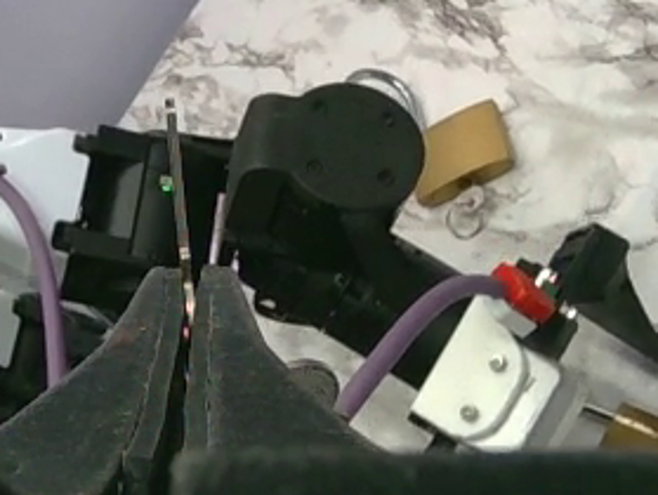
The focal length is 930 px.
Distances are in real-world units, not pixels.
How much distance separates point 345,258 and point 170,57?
0.545 metres

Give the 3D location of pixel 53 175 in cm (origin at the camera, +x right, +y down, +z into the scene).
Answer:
(-11.9, -3.1, 39.0)

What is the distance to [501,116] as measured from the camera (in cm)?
59.9

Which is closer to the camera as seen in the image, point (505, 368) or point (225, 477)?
point (225, 477)

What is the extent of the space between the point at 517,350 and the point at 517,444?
32 mm

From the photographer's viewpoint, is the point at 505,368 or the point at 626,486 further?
the point at 505,368

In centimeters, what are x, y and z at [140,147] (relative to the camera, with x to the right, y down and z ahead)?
(-8.4, -4.5, 40.5)

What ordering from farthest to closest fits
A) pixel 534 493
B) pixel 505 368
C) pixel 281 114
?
pixel 281 114 > pixel 505 368 > pixel 534 493

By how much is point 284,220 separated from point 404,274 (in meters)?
0.058

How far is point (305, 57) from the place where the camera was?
29.65 inches

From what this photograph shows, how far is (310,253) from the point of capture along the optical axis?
39.0 centimetres

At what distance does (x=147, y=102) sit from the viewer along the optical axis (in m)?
0.866

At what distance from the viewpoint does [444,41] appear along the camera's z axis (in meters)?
0.669

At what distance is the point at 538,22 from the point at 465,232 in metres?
0.155

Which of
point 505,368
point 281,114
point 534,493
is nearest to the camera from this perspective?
point 534,493

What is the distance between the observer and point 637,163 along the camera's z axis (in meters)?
0.540

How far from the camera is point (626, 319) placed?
43.4 centimetres

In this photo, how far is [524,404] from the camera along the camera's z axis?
1.069 ft

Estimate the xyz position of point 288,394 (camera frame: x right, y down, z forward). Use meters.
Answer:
(-0.004, 0.015, 0.094)

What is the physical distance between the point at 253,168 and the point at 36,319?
281 mm

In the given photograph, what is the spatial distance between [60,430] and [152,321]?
3.5 centimetres

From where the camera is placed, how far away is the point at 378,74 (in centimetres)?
69.1
